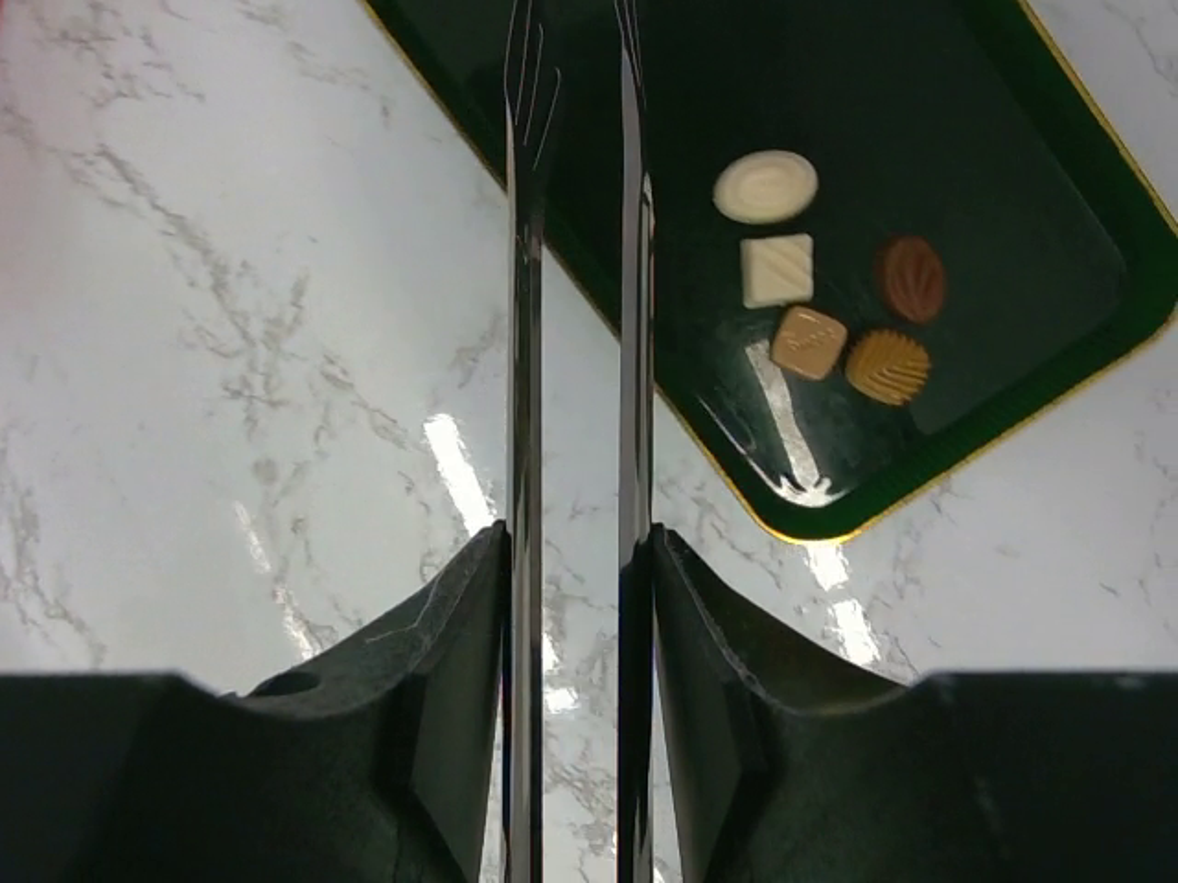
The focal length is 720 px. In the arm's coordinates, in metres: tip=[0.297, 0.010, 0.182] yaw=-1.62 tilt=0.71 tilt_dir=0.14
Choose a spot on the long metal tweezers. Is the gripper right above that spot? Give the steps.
Long metal tweezers: at (529, 109)
Spot straight below the gripper: (640, 426)
Offset right in the image ≈ -0.015 m
Offset up in the image ≈ 0.093 m
Image right, in the arm's axes = (cos(yaw), sin(yaw)) = (cos(-1.62), sin(-1.62)) = (-0.049, -0.999)
Image up, in the arm's axes = (-sin(yaw), cos(yaw)) = (0.999, -0.049)
Move = offset right × image right + offset up × image up = -0.015 × (-0.049, -0.999) + 0.093 × (0.999, -0.049) = (0.094, 0.010) m
New position = tip + move = (0.297, 0.010) + (0.094, 0.010) = (0.391, 0.020) m
Length of the move = √(0.094² + 0.010²) = 0.095 m
Lined up (within 0.02 m)? 0.095 ≥ 0.02, so no
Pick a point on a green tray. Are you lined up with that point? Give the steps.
Green tray: at (947, 127)
Spot straight below the gripper: (640, 426)
Offset right in the image ≈ 0.117 m
Offset up in the image ≈ 0.119 m
Image right, in the arm's axes = (cos(yaw), sin(yaw)) = (cos(-1.62), sin(-1.62)) = (-0.049, -0.999)
Image up, in the arm's axes = (-sin(yaw), cos(yaw)) = (0.999, -0.049)
Move = offset right × image right + offset up × image up = 0.117 × (-0.049, -0.999) + 0.119 × (0.999, -0.049) = (0.113, -0.123) m
New position = tip + move = (0.297, 0.010) + (0.113, -0.123) = (0.410, -0.113) m
Length of the move = √(0.113² + (-0.123)²) = 0.167 m
Lined up (within 0.02 m)? 0.167 ≥ 0.02, so no
